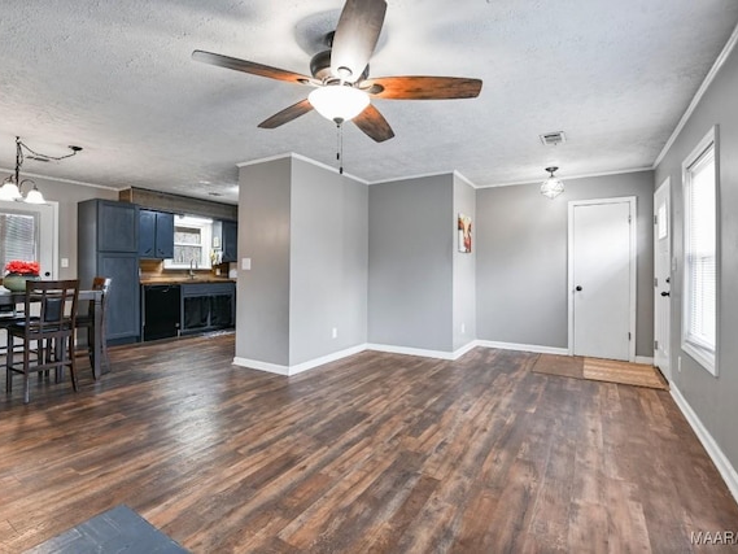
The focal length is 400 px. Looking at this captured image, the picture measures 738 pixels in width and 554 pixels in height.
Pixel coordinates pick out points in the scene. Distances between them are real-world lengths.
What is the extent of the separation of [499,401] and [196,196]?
5.93 meters

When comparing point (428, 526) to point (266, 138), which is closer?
point (428, 526)

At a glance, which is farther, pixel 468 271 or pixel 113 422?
pixel 468 271

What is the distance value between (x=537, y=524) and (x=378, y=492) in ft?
2.52

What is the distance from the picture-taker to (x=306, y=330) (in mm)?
4651

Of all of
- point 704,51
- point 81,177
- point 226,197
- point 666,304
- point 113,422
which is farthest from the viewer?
point 226,197

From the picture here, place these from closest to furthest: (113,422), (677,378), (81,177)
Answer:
(113,422) < (677,378) < (81,177)

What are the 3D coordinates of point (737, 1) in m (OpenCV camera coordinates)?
(1.72, -1.29, 1.93)

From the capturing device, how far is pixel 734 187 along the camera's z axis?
7.39 ft

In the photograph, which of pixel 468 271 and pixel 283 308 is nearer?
pixel 283 308

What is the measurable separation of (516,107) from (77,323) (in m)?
4.63

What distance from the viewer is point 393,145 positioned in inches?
163

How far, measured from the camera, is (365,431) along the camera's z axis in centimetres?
291

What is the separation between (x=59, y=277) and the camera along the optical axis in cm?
573

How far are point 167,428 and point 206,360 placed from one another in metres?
2.26

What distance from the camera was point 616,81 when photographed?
2.73 m

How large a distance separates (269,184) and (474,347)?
366 centimetres

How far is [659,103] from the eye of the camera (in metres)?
3.11

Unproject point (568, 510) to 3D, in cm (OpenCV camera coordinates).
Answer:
(98, 114, 200)

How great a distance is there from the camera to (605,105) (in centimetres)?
313

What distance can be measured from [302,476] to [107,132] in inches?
139

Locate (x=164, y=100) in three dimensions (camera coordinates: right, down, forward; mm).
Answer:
(-1543, -1327, 2992)

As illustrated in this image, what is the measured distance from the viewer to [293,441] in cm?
271
